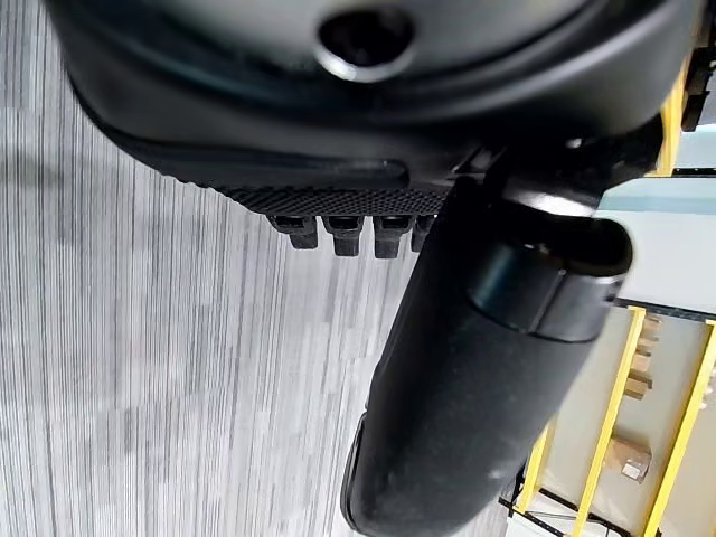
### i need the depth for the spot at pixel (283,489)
93 centimeters.

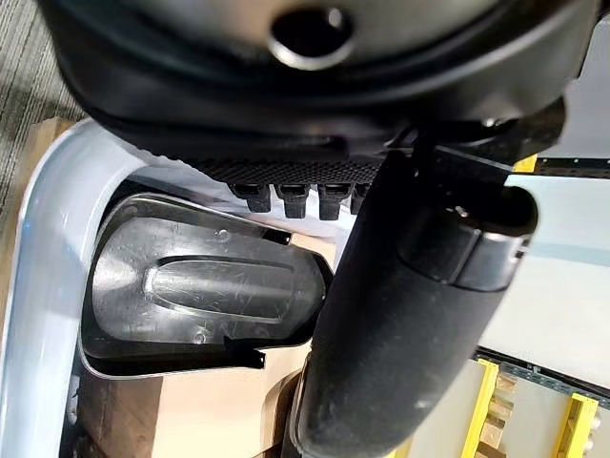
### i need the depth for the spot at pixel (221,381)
29 centimeters.

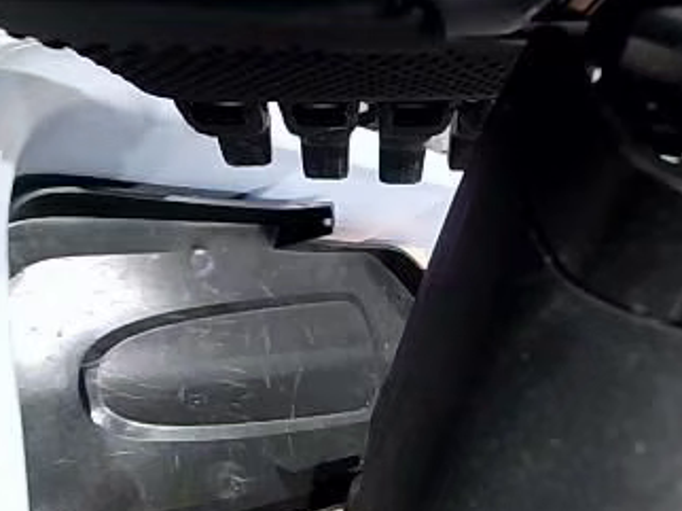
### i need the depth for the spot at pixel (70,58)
18 centimeters.

